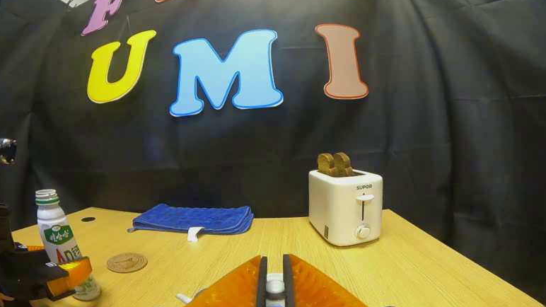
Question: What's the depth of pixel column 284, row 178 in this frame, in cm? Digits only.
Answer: 69.1

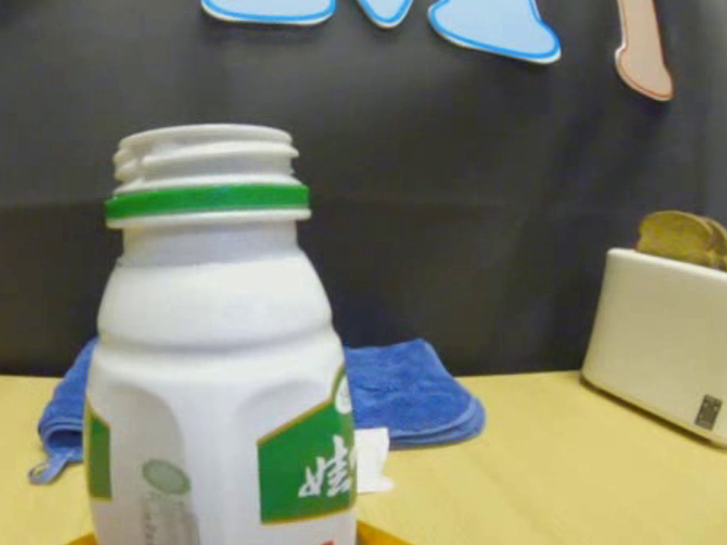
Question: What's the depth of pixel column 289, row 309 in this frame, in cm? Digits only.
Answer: 8.6

